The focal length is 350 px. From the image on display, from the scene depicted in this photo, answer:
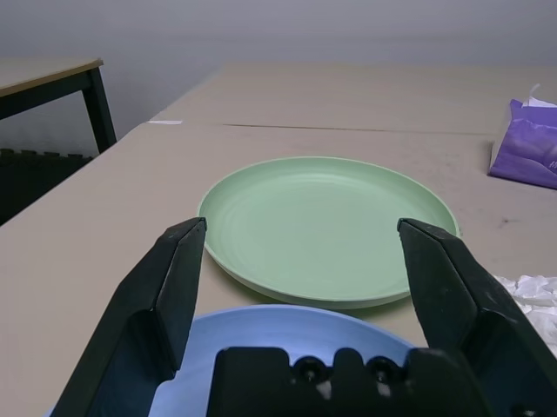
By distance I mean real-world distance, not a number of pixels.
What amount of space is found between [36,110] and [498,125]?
1.726m

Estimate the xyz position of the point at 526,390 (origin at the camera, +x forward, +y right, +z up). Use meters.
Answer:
(0.066, 0.049, -0.036)

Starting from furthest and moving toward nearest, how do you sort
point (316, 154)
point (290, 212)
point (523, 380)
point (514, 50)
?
point (514, 50)
point (316, 154)
point (290, 212)
point (523, 380)

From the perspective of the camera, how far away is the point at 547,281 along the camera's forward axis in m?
0.175

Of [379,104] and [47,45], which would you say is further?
[47,45]

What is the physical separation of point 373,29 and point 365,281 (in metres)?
1.034

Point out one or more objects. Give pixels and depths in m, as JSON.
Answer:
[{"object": "green plate", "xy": [326, 226], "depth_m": 0.269}]

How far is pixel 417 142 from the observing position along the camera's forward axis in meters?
0.445

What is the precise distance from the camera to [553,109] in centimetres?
33.9

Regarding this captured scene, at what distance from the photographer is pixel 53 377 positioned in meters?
0.162

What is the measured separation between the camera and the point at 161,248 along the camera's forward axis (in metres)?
0.095

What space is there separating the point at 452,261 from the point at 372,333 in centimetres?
8.7

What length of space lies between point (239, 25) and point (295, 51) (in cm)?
20.2

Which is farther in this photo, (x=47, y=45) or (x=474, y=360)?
(x=47, y=45)

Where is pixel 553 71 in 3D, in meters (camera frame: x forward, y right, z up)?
(0.848, 0.689, 0.340)

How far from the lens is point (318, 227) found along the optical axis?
0.268 metres

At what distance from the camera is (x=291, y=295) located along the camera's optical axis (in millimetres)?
189

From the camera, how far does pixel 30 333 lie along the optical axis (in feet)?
0.604
